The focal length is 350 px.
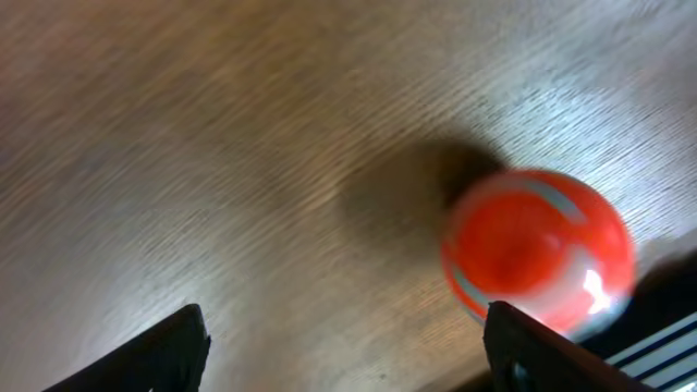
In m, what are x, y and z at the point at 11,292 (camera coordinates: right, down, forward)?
(-0.131, 0.037, 0.135)

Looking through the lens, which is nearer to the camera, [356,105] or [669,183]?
[356,105]

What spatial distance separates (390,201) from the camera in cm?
14.0

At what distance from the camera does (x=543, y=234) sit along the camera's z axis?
0.106 m

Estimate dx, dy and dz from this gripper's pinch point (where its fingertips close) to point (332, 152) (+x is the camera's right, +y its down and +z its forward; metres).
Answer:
(-0.006, -0.050, 0.033)

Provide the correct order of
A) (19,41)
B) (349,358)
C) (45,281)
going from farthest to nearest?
(349,358), (45,281), (19,41)

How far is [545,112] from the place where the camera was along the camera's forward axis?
132 mm

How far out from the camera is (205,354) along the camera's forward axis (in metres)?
0.096

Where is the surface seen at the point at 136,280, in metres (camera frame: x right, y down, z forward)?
(-0.086, 0.033, 0.140)

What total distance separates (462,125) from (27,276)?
17.4cm

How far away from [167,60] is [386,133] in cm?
7.4

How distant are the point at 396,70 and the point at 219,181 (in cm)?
7.3

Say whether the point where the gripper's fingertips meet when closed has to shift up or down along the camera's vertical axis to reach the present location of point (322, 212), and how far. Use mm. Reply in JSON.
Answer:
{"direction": "up", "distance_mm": 28}

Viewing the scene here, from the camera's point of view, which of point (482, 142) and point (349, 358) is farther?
point (349, 358)

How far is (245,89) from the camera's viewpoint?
0.376 feet

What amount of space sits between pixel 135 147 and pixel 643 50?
0.598ft

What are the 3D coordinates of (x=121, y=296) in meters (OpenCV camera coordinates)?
(-0.093, 0.041, 0.143)

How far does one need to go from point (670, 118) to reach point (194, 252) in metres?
0.197

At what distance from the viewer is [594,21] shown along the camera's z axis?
0.394 ft

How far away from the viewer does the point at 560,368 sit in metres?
0.064

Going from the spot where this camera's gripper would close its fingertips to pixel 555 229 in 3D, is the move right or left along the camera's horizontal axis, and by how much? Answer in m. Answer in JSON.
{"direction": "right", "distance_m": 0.063}

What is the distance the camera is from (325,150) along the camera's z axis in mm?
127

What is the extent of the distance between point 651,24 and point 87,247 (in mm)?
220

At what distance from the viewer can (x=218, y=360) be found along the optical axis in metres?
0.165

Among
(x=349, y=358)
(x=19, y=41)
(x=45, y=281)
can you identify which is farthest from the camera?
(x=349, y=358)

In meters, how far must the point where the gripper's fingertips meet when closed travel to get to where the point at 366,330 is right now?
0.080

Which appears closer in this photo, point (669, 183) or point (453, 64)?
point (453, 64)
